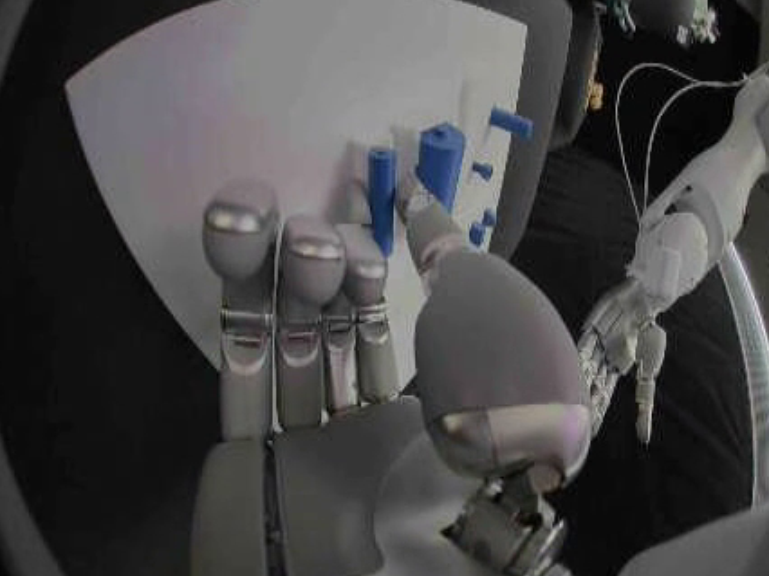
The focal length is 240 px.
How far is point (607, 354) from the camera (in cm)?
25.2
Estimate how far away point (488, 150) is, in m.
0.258
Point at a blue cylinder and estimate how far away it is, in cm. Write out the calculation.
Pixel: (441, 147)
Opposite edges: (417, 163), (459, 168)
Size in pixels = √((459 − 417)² + (168 − 163)²) = 42 px
Real size ≈ 2.6 cm
Distance = focal length × real size ÷ size in pixels = 240 × 2.6 ÷ 42 = 14.9 cm
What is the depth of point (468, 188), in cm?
25.4
